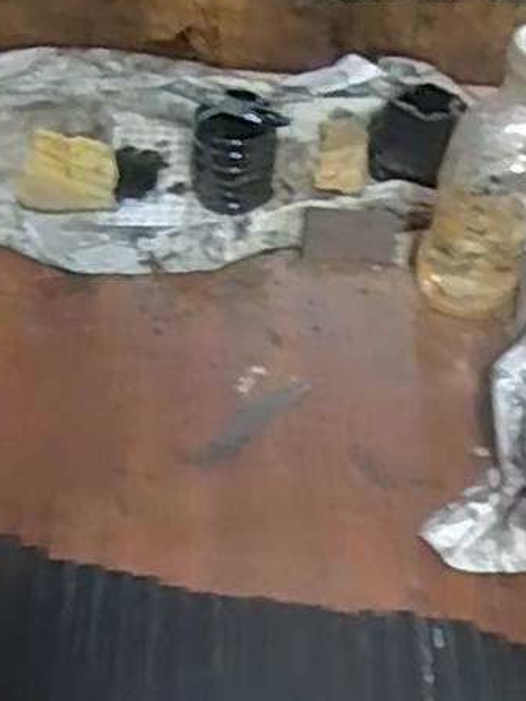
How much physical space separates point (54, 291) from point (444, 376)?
0.282 metres

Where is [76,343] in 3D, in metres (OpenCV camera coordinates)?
(-0.128, -0.005, 0.682)

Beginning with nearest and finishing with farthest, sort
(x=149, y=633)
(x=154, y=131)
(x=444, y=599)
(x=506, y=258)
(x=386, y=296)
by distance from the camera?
(x=149, y=633)
(x=444, y=599)
(x=506, y=258)
(x=386, y=296)
(x=154, y=131)

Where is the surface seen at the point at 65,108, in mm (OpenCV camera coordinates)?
(-169, -207, 854)

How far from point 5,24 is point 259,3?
22.9 centimetres

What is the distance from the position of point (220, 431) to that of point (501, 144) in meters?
0.248

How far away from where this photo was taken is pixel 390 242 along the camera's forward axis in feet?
2.437

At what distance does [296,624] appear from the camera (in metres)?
0.507

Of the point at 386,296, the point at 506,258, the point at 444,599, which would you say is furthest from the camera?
the point at 386,296

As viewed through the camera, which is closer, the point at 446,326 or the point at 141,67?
the point at 446,326

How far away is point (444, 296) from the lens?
0.693 metres

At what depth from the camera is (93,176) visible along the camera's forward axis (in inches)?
30.32

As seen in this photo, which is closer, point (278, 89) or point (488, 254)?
point (488, 254)

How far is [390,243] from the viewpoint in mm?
742

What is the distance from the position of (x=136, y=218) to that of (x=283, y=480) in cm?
27.2

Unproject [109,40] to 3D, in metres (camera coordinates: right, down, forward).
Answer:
(-0.136, -0.276, 0.890)

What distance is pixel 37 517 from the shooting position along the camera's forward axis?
1.949ft

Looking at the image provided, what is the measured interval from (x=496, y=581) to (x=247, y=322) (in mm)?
247

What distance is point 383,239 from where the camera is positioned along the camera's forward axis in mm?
741

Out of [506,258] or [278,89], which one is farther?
[278,89]

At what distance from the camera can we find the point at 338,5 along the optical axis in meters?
0.818

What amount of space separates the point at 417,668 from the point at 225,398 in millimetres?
228

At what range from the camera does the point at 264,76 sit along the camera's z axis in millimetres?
870
